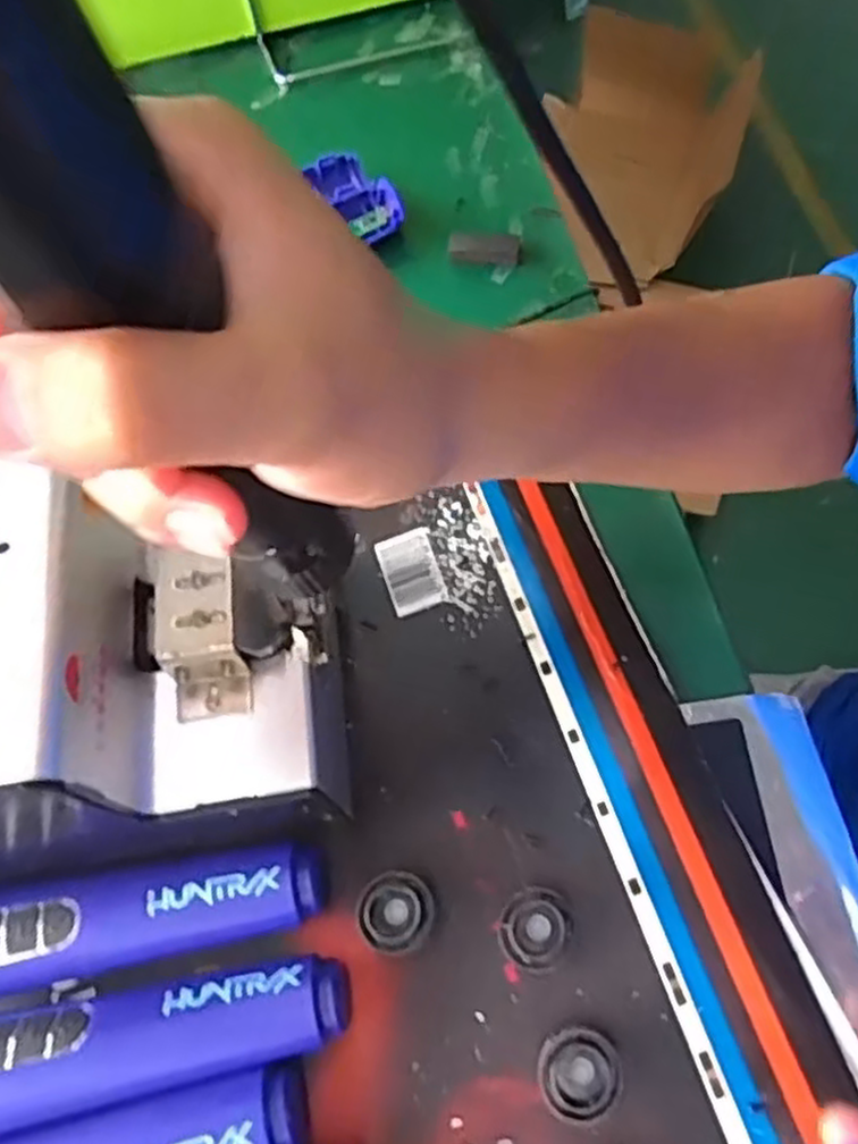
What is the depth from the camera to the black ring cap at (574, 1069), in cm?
31.0
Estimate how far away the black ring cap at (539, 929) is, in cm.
32.9
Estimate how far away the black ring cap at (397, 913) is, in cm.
33.1
